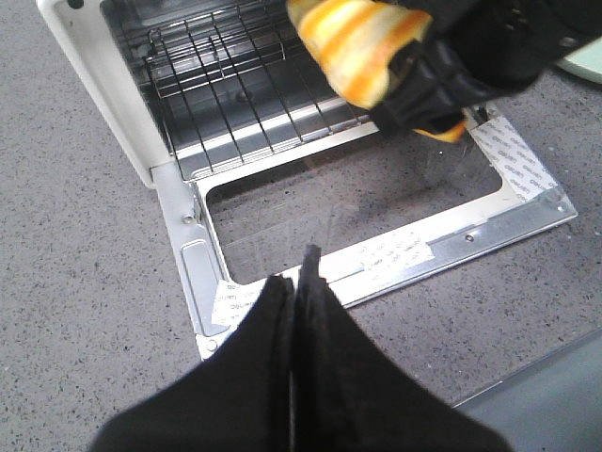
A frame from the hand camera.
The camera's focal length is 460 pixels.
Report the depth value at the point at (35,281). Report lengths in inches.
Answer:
14.7 inches
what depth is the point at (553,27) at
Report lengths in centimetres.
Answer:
19.4 centimetres
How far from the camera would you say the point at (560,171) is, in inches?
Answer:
15.7 inches
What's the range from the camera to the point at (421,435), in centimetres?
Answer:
5.7 centimetres
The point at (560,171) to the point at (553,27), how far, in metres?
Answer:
0.241 metres
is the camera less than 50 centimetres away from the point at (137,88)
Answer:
yep
